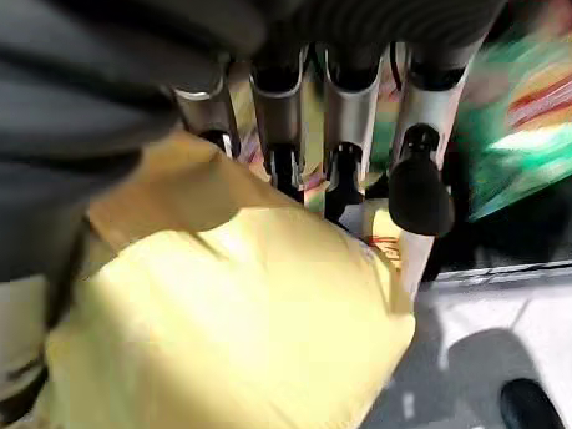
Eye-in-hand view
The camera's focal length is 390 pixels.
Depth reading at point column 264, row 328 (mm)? 78 mm
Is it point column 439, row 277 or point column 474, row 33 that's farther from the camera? point column 439, row 277
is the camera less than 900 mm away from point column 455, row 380 yes
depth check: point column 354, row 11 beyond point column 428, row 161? no
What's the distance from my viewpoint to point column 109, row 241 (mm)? 76 mm
